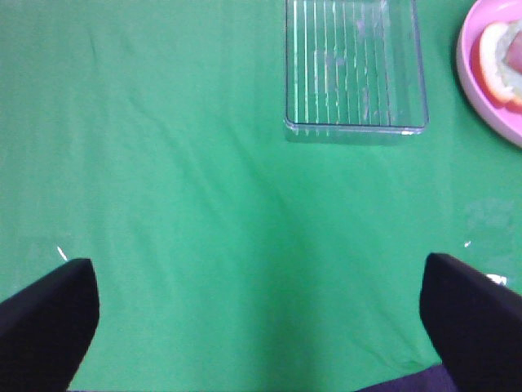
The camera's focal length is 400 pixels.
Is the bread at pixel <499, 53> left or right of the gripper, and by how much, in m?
right by 0.255 m

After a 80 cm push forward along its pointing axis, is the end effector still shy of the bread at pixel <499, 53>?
no

